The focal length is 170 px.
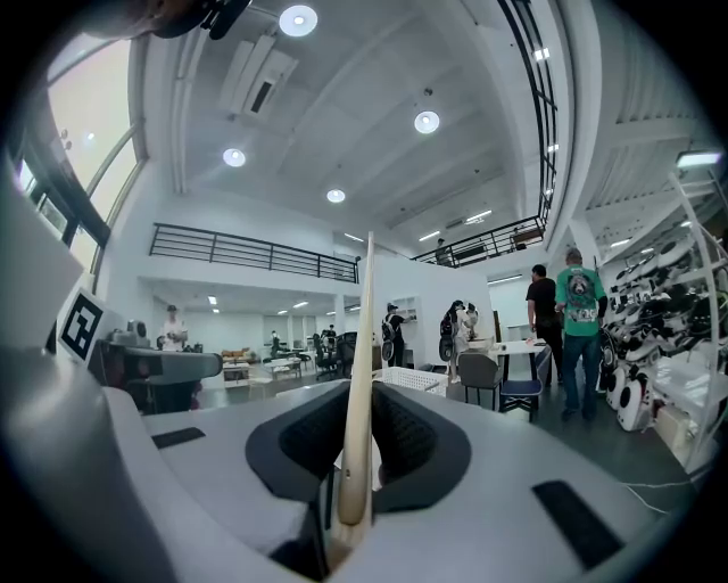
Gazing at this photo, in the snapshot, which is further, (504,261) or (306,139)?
(504,261)

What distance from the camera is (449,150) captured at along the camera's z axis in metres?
3.616

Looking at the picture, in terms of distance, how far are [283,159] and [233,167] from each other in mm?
1425

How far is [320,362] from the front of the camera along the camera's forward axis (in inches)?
156.89

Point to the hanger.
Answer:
[355,409]

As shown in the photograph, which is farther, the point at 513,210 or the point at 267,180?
the point at 513,210

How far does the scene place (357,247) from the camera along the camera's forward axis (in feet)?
22.901

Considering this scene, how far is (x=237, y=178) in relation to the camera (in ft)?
11.348

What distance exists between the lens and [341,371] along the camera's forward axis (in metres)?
2.403

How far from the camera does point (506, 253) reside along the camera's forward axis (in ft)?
12.536

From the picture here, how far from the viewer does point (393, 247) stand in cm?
699.7

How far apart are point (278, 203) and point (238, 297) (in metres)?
2.849

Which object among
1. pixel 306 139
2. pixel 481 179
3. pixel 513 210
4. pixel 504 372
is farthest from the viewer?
pixel 513 210

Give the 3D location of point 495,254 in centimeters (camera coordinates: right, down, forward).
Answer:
(367.3, -111.7, 406.9)

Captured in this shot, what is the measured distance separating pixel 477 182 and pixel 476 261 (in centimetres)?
284.5

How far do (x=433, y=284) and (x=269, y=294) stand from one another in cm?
405.9

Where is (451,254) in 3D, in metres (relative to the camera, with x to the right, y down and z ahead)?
(2.689, -1.237, 4.932)

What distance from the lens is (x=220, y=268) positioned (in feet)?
9.657
